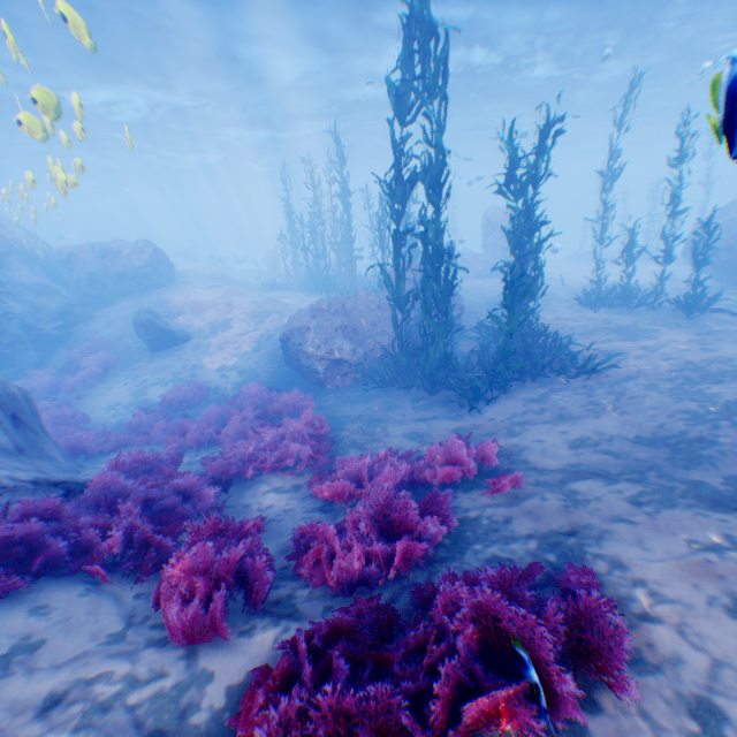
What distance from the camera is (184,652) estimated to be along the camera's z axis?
2695 mm

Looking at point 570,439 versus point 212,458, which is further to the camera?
point 212,458

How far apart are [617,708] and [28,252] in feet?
87.7

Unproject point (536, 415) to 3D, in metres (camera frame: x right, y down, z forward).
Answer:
(3.21, 0.89, 7.07)

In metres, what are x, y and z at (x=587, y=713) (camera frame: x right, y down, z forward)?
(1.26, 1.98, 2.11)

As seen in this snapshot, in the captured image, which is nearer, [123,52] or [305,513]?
[305,513]

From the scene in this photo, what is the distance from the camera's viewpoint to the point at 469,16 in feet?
58.3

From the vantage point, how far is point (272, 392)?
438 inches

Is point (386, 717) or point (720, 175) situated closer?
point (386, 717)

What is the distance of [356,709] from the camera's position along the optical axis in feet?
5.89

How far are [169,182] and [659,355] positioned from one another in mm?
62386

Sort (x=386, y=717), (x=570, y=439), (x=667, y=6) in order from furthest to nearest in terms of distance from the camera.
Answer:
(x=667, y=6) > (x=570, y=439) > (x=386, y=717)

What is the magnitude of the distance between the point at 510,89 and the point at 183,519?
110 feet

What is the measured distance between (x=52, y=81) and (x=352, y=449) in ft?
97.4

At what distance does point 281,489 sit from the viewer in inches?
242

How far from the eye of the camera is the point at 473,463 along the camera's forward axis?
5.33m

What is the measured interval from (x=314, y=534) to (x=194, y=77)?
2844 centimetres

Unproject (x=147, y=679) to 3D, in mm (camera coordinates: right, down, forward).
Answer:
(-1486, 2098, 2482)

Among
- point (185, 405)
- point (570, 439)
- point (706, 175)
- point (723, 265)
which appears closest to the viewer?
point (570, 439)

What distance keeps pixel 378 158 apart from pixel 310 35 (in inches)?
1129

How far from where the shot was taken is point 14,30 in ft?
55.3

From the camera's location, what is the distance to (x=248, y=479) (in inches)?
258

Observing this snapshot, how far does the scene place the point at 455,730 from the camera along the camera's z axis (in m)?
1.84
